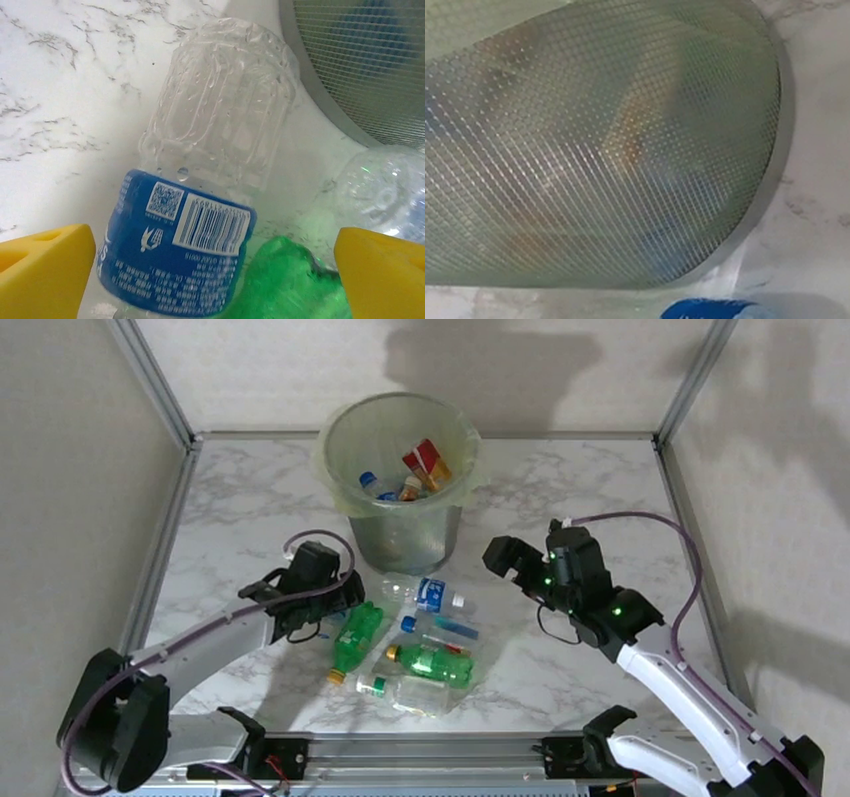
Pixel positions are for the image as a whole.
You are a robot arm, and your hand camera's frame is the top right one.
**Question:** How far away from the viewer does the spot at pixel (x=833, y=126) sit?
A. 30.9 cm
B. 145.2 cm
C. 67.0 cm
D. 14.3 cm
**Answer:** A

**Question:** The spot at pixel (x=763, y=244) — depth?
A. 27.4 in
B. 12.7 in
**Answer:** B

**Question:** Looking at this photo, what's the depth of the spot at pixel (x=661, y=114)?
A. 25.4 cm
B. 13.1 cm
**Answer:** A

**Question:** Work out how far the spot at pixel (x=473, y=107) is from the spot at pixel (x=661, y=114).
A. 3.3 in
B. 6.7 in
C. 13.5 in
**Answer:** A

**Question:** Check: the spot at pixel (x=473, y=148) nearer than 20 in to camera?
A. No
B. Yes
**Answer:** B

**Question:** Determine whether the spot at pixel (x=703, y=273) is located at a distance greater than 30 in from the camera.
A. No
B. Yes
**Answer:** A

